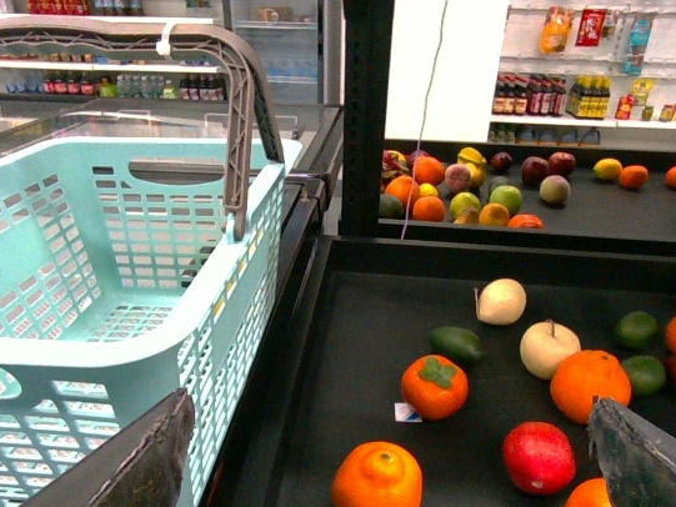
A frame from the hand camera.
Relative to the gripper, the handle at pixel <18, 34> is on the left.
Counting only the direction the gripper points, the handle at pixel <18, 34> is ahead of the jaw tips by 268 mm.
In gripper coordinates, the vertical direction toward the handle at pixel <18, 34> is up.
